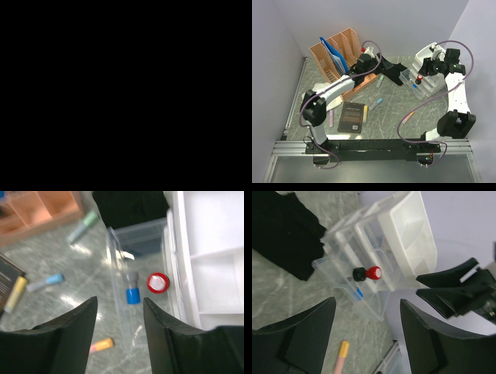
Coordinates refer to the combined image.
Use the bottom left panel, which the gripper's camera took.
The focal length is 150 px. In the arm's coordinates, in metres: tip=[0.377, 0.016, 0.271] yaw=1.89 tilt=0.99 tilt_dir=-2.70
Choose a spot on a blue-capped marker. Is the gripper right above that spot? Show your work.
Blue-capped marker: pixel (132, 290)
Going straight down, the gripper lands at: (136, 299)
Gap right in the picture: about -0.006 m
Gap up in the picture: about 0.016 m
Picture right, in the arm's axes = (cos(yaw), sin(yaw)) = (cos(1.89), sin(1.89)) = (-0.314, 0.949)
Picture up, in the arm's axes = (-sin(yaw), cos(yaw)) = (-0.949, -0.314)
Move = gap right * picture right + gap up * picture up = -0.006 * (-0.314, 0.949) + 0.016 * (-0.949, -0.314) = (-0.013, -0.011) m
Goal = tip + move = (0.377, 0.016) + (-0.013, -0.011) = (0.364, 0.005) m
Distance to move = sqrt((-0.013)^2 + (-0.011)^2) = 0.017 m
Lined up (within 0.02 m)? 0.017 < 0.02, so yes
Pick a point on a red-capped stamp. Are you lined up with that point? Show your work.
Red-capped stamp: pixel (158, 283)
Going straight down, the gripper lands at: (136, 299)
Gap right in the picture: about 0.041 m
Gap up in the picture: about 0.026 m
Picture right, in the arm's axes = (cos(yaw), sin(yaw)) = (cos(1.89), sin(1.89)) = (-0.314, 0.949)
Picture up, in the arm's axes = (-sin(yaw), cos(yaw)) = (-0.949, -0.314)
Move = gap right * picture right + gap up * picture up = 0.041 * (-0.314, 0.949) + 0.026 * (-0.949, -0.314) = (-0.038, 0.031) m
Goal = tip + move = (0.377, 0.016) + (-0.038, 0.031) = (0.339, 0.047) m
Distance to move = sqrt((-0.038)^2 + 0.031^2) = 0.049 m
Lined up (within 0.02 m)? 0.049 >= 0.02, so no
